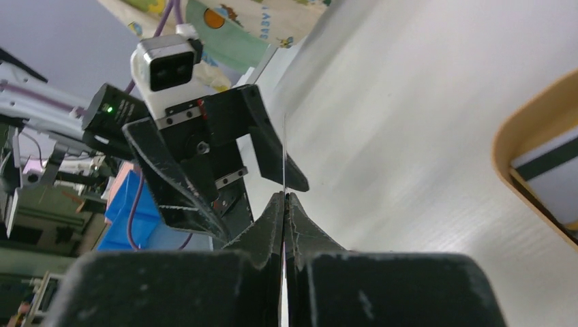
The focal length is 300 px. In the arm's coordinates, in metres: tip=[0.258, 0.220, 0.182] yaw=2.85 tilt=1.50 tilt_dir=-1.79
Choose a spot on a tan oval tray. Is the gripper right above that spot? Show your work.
Tan oval tray: pixel (546, 117)
Where the gripper would land: (436, 261)
Gap right in the picture ≈ 0.110 m
Gap up in the picture ≈ 0.074 m
Picture right, in the arm's axes = (cos(yaw), sin(yaw)) = (cos(2.85), sin(2.85)) = (-0.958, 0.287)
Picture up, in the arm's axes = (-sin(yaw), cos(yaw)) = (-0.287, -0.958)
Move = gap right * picture right + gap up * picture up = 0.110 * (-0.958, 0.287) + 0.074 * (-0.287, -0.958) = (-0.127, -0.039) m
Goal = tip + move = (0.258, 0.220) + (-0.127, -0.039) = (0.131, 0.181) m
Distance to move = sqrt((-0.127)^2 + (-0.039)^2) = 0.133 m
Lined up (within 0.02 m)? 0.133 >= 0.02, so no
